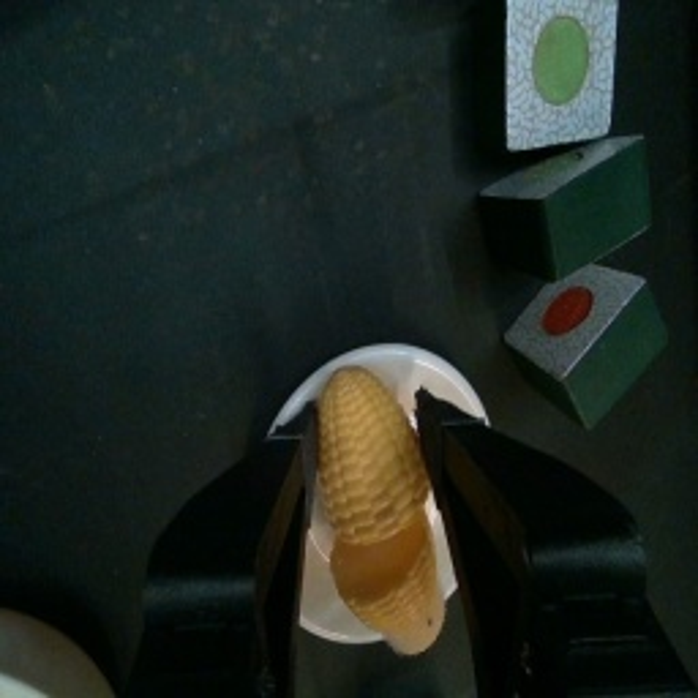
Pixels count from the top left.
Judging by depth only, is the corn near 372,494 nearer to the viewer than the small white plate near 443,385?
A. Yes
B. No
A

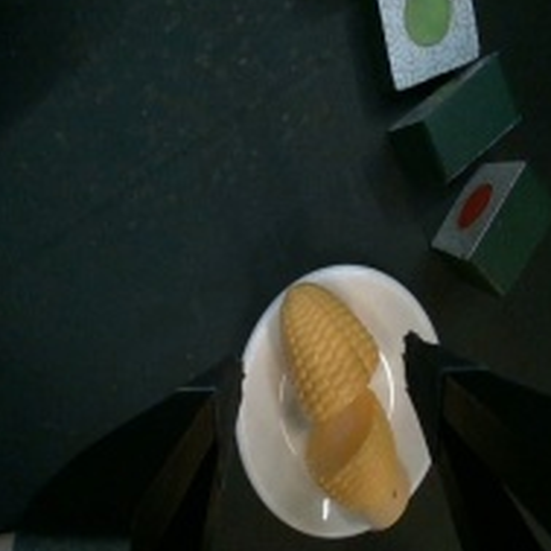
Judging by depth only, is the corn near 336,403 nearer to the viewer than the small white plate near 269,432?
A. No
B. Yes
B

